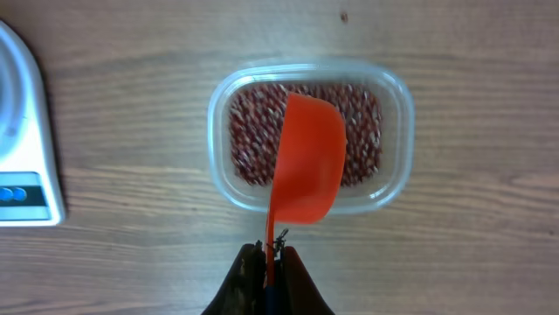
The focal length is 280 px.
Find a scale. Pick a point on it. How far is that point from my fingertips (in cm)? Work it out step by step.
Where the fingertips would meet: pixel (276, 260), depth ~ 9.5 cm
Scale: pixel (31, 206), depth ~ 29.1 cm
Forward = object depth - fingertip depth = 29.1 - 9.5 = 19.6 cm
Right of the fingertips ~ -25.4 cm
Down from the fingertips ~ 1.7 cm
Total distance = sqrt(forward**2 + right**2 + down**2) = sqrt(19.6**2 + (-25.4)**2 + 1.7**2) = 32.1 cm
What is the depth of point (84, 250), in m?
0.318
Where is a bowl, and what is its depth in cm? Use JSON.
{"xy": [360, 198], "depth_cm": 23.1}
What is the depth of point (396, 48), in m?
0.272
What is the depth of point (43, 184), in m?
0.283
